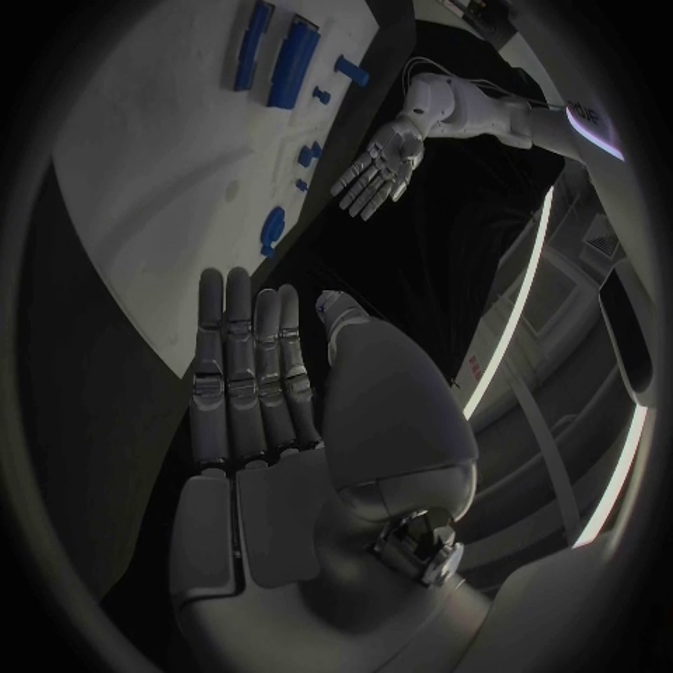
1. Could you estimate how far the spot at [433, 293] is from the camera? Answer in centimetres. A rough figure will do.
93 centimetres
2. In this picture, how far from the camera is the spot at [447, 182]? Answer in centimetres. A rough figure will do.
72 centimetres
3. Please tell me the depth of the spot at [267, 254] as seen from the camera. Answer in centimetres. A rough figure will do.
31 centimetres
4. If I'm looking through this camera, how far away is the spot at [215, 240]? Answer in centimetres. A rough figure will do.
14 centimetres
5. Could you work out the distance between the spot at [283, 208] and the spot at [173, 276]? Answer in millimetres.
241 millimetres
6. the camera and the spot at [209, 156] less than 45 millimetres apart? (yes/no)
No
